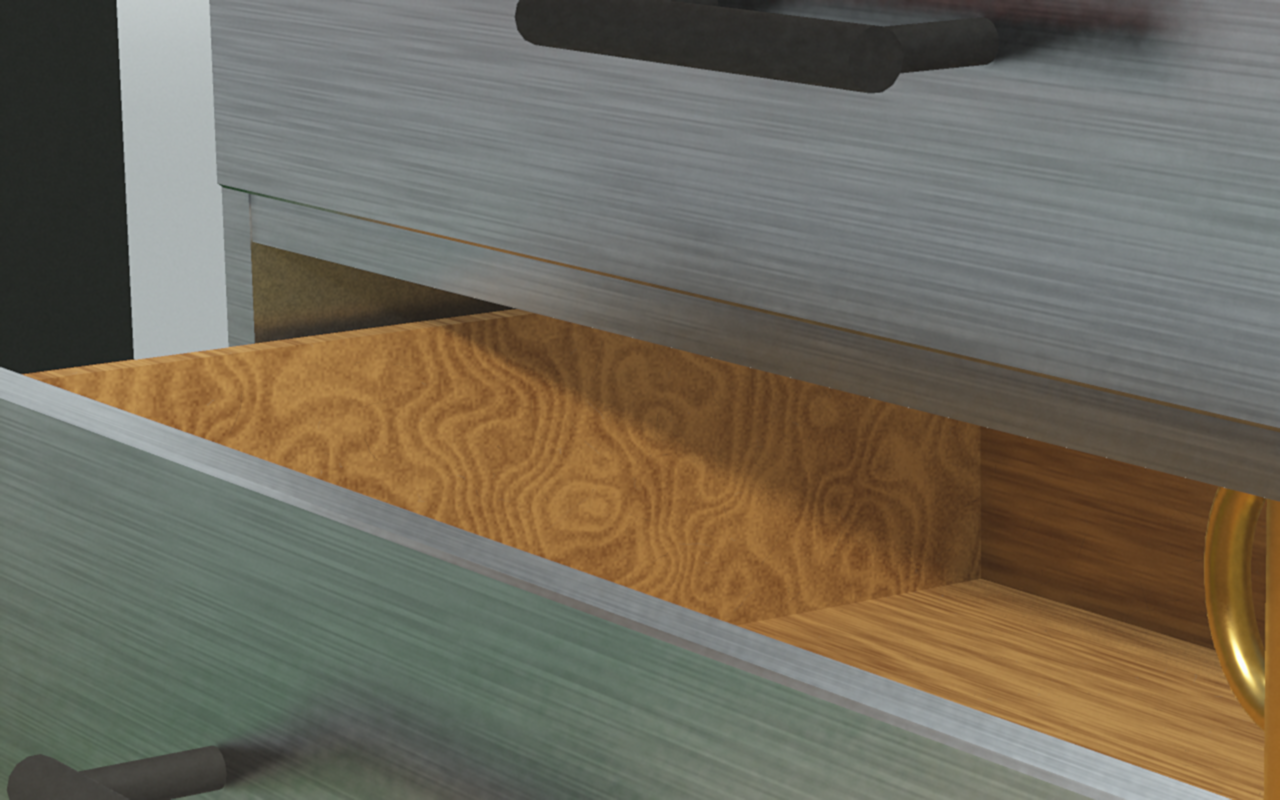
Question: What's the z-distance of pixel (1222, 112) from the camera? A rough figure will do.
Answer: 60 cm

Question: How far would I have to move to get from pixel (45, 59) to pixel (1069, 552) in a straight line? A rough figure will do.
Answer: 230 cm

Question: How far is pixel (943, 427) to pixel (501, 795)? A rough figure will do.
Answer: 43 cm

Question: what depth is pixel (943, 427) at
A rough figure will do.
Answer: 100 cm

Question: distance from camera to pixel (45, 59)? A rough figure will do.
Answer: 319 cm

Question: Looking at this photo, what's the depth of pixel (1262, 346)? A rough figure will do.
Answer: 60 cm

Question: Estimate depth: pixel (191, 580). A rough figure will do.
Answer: 68 cm

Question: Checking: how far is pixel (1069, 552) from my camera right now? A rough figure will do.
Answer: 99 cm

